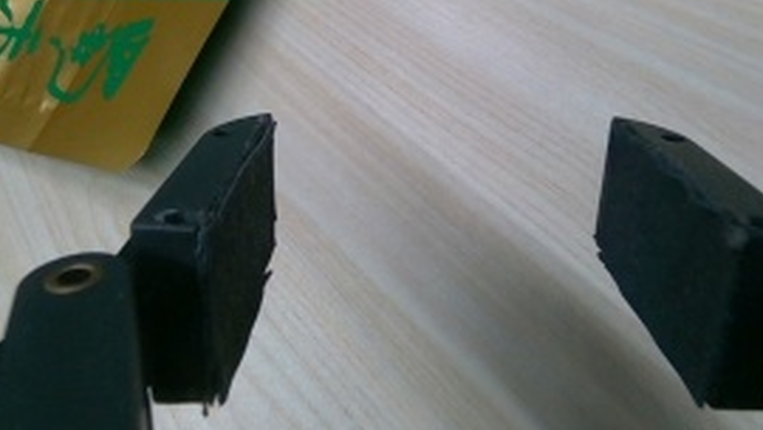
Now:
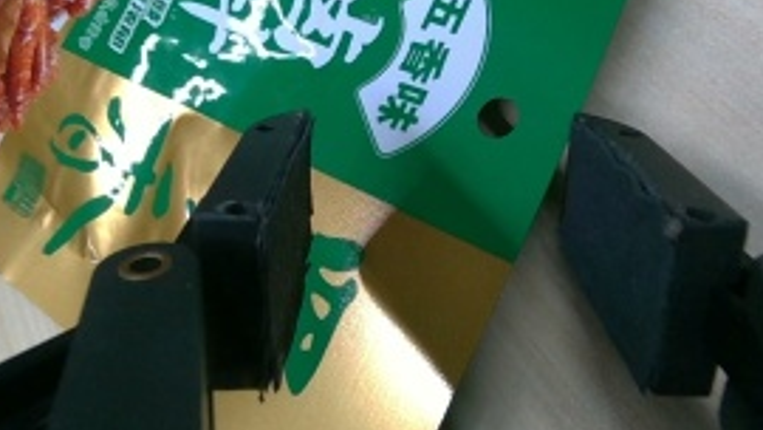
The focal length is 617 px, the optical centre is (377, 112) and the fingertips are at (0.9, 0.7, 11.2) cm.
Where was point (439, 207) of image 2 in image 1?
out of view
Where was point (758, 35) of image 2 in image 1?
out of view
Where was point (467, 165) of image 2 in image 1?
out of view
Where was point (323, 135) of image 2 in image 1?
out of view
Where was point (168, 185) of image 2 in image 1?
[38, 36]
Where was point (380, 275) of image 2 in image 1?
[162, 30]
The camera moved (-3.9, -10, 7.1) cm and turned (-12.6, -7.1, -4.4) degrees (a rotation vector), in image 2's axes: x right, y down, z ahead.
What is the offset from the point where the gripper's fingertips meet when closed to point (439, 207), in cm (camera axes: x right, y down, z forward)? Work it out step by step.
Match in image 1: out of view, so can't triangulate
Estimated depth: about 11.5 cm
Right of the camera = (x - centre x) * depth / focal length = (439 - 377) * 11.5 / 617 = 1.2 cm
Down from the camera = (y - centre y) * depth / focal length = (207 - 112) * 11.5 / 617 = 1.8 cm
Offset = (right, down, depth) - fingertips = (1.2, 1.8, 11.5) - (0.9, 0.7, 11.2) = (0.3, 1.1, 0.3) cm
Between the fingers? maybe
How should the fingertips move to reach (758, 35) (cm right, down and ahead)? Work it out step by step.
Match in image 1: out of view, so can't triangulate
Estimated depth: about 11.3 cm
Right of the camera = (x - centre x) * depth / focal length = (758 - 377) * 11.3 / 617 = 7.0 cm
Down from the camera = (y - centre y) * depth / focal length = (35 - 112) * 11.3 / 617 = -1.4 cm
Offset = (right, down, depth) - fingertips = (7.0, -1.4, 11.3) - (0.9, 0.7, 11.2) = (6.1, -2.1, 0.1) cm
Between the fingers? no
